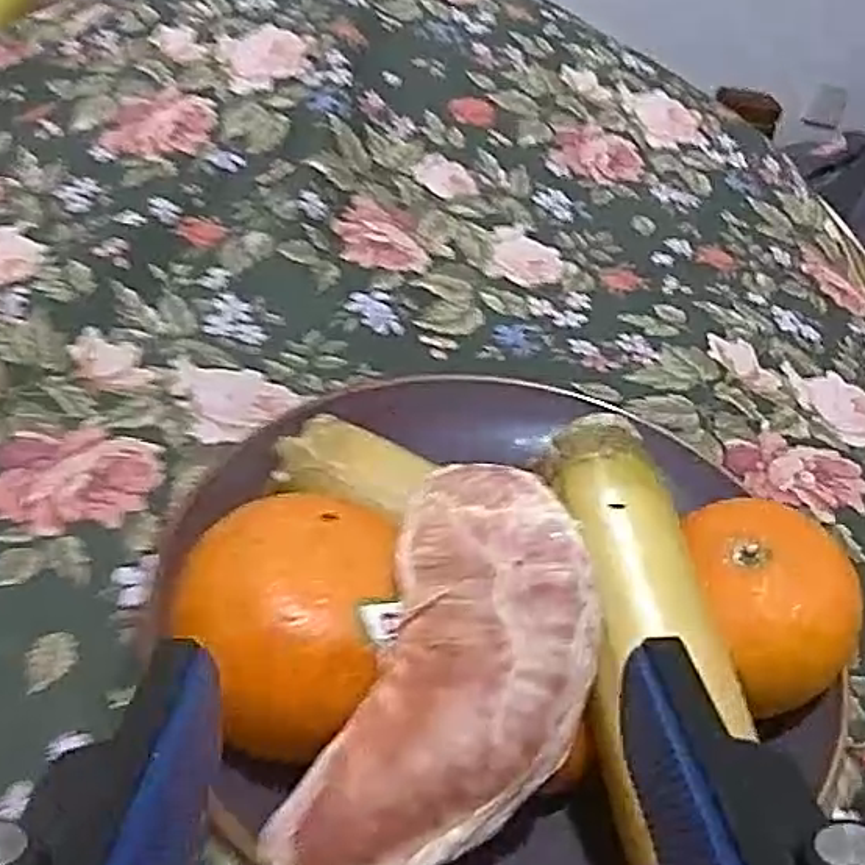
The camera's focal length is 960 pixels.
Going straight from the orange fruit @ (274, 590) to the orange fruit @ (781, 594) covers 12.5 cm.
